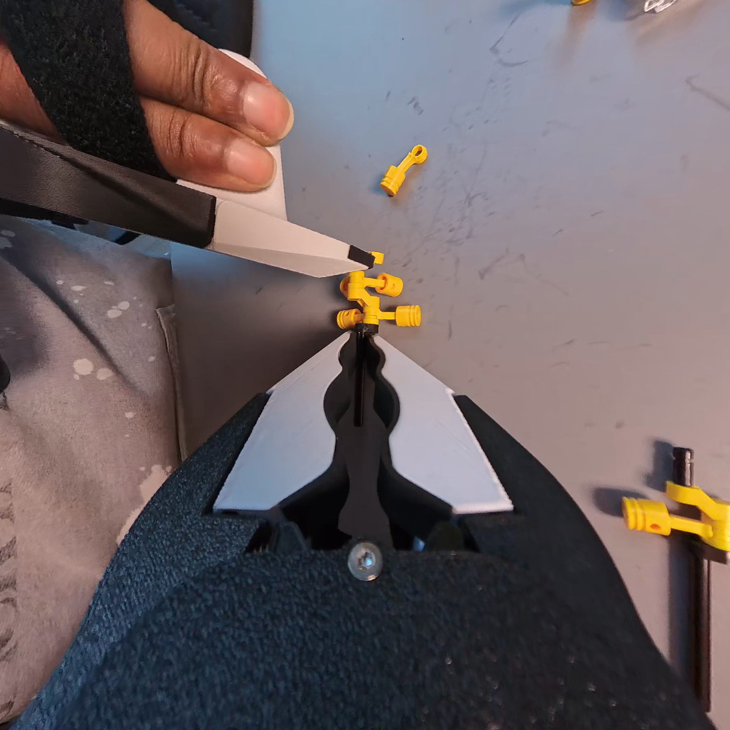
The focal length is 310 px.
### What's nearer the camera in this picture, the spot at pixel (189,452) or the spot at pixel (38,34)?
the spot at pixel (38,34)

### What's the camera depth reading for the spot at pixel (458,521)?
around 62 mm

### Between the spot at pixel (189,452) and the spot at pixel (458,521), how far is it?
around 206 mm

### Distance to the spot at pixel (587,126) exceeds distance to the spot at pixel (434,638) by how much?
around 75 mm

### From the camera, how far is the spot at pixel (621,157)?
around 113 mm

